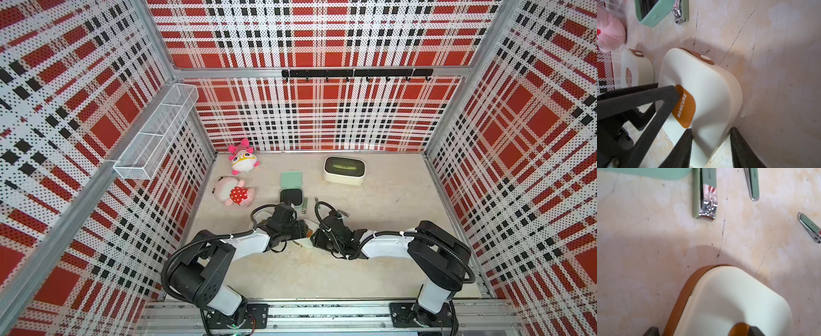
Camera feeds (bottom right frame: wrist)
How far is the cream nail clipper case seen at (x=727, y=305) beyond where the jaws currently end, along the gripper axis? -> 0.006 m
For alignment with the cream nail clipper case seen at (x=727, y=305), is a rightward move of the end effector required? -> yes
